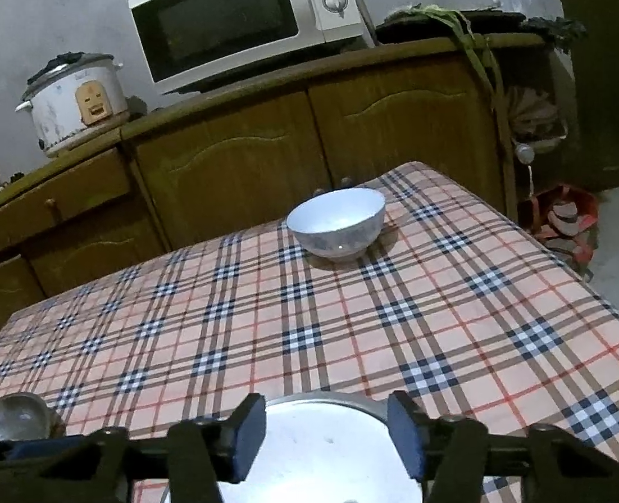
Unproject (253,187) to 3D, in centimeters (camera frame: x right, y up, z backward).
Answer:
(-11.6, 13.4, -86.2)

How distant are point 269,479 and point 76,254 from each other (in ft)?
2.834

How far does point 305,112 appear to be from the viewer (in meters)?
0.805

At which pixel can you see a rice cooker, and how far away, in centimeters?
(73, 100), 89.7 centimeters

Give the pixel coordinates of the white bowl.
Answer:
[338,222]

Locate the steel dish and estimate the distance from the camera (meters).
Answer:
[9,416], 0.397 meters

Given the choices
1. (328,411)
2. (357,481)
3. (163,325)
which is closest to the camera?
(357,481)

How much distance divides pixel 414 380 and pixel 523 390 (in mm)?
91

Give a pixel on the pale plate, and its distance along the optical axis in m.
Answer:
[322, 468], 0.238 m

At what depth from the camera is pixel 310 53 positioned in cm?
85.7

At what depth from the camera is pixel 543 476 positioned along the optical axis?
6.0 centimetres

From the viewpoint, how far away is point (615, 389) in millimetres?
238

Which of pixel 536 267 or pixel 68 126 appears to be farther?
pixel 68 126

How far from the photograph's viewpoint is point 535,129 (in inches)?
37.64

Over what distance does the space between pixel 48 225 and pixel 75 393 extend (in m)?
0.572

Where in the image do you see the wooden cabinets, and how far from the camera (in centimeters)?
(267,155), 83.8 centimeters

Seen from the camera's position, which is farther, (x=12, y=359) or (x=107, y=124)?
(x=107, y=124)

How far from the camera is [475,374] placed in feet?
1.012

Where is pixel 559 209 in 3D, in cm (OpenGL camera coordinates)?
(71.4, 14.0, -104.9)

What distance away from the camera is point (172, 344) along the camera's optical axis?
1.558 feet

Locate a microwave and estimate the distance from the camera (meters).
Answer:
[249, 14], 0.783 meters

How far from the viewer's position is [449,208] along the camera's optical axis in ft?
1.912
